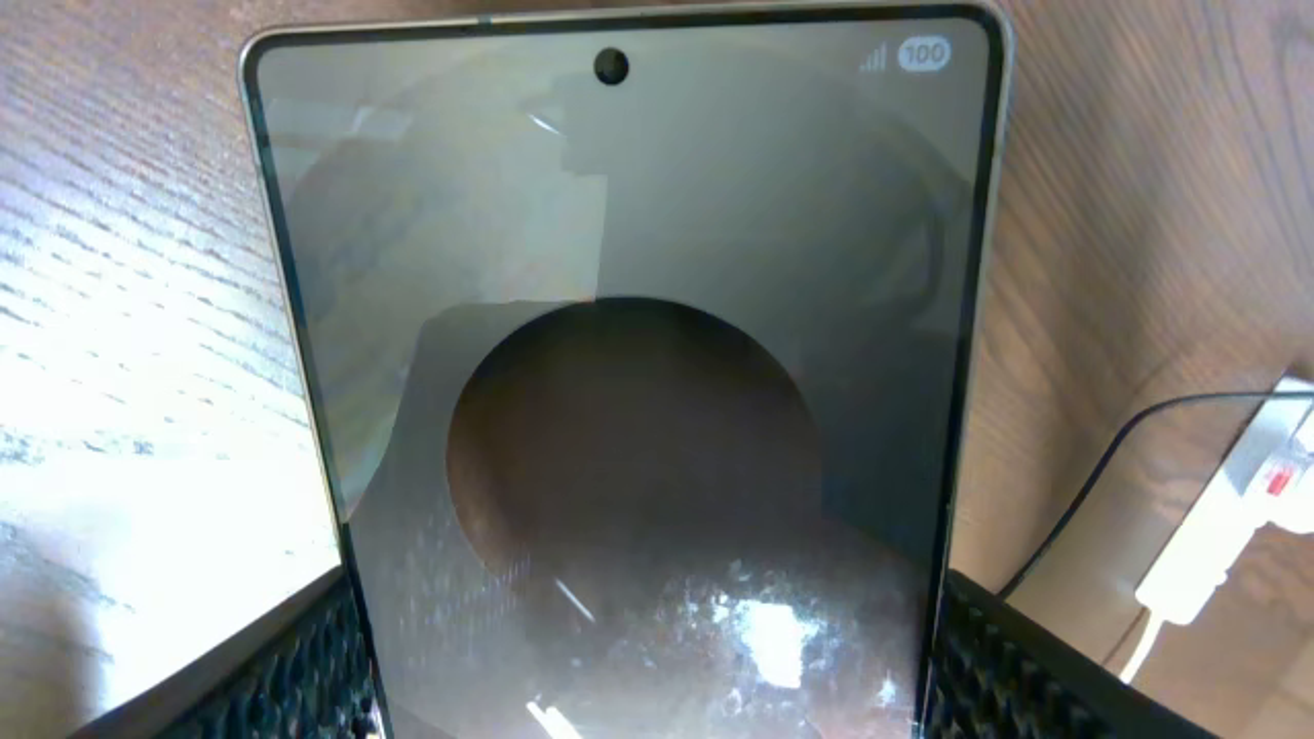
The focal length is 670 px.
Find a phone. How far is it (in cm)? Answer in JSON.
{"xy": [631, 212], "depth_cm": 6.7}
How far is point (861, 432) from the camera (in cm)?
7.5
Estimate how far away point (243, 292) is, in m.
0.200
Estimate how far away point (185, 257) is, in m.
0.191
